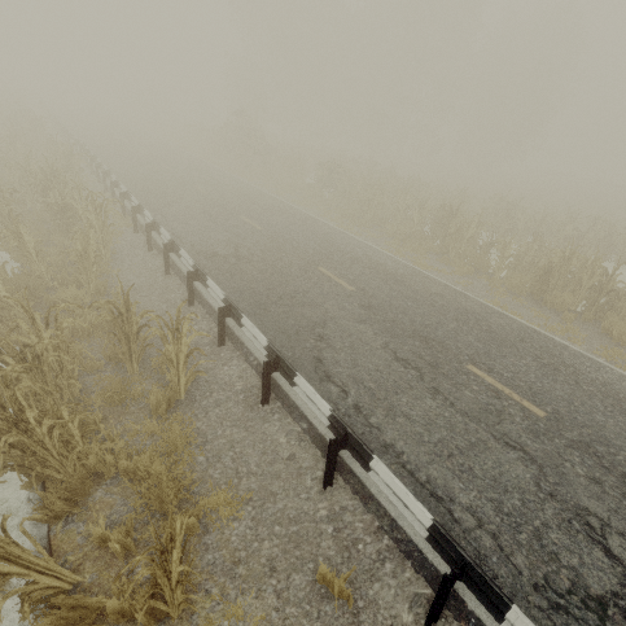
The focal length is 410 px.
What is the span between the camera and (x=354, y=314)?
10.0m

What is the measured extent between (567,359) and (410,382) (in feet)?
14.2

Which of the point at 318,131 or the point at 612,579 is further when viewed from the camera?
the point at 318,131

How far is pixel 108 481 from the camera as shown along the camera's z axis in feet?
18.0

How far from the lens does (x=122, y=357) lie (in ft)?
24.1

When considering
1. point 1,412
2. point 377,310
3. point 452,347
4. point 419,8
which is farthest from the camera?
point 419,8

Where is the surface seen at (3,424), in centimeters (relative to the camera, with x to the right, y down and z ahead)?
(-316, 117, 451)

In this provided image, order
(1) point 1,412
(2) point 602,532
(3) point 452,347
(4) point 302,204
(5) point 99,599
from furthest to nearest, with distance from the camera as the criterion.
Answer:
1. (4) point 302,204
2. (3) point 452,347
3. (2) point 602,532
4. (1) point 1,412
5. (5) point 99,599

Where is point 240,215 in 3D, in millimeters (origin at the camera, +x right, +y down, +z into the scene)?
(-2834, -3845, 17183)

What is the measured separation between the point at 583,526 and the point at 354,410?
3560 millimetres

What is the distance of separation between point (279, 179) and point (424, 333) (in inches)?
757

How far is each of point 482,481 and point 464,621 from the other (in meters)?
1.93

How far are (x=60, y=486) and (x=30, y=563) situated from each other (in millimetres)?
1046

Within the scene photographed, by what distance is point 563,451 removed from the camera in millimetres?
6187

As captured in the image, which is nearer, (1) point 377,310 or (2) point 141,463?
(2) point 141,463

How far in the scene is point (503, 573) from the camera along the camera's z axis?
4.42 meters

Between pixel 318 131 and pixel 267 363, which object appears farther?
pixel 318 131

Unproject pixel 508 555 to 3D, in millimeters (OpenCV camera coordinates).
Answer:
(2333, 2890, 4612)
